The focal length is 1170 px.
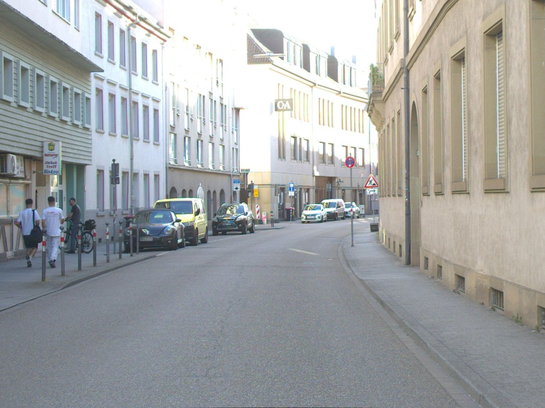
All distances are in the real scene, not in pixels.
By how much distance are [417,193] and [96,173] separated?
1698cm

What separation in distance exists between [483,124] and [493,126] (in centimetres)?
91

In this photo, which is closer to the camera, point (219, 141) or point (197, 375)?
point (197, 375)

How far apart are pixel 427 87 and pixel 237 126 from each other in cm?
4889

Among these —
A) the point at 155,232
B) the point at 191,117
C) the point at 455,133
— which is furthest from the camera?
the point at 191,117

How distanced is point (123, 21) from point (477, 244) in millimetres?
32031

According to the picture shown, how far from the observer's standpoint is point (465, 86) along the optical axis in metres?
19.2

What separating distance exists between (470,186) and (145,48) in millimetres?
35466

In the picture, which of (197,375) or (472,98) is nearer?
(197,375)

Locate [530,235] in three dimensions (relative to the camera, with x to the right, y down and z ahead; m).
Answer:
(3.15, 0.39, 14.24)

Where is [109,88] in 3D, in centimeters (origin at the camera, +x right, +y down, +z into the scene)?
(-631, -447, 4529)

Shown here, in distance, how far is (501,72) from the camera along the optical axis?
53.5 ft

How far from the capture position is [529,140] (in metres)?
14.3

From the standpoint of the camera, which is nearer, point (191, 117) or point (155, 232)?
point (155, 232)

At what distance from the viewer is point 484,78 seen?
56.8ft

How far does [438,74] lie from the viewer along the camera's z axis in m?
23.6

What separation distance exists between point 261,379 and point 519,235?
5700 millimetres

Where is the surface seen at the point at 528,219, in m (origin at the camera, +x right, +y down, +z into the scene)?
(3.16, 0.19, 14.38)

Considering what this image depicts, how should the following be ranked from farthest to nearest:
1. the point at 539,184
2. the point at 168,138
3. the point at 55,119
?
the point at 168,138 > the point at 55,119 > the point at 539,184

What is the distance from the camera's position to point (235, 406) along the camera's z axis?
29.9 feet

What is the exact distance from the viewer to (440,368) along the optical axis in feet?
37.3

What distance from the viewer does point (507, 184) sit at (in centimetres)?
1539

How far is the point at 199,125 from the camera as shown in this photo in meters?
63.8
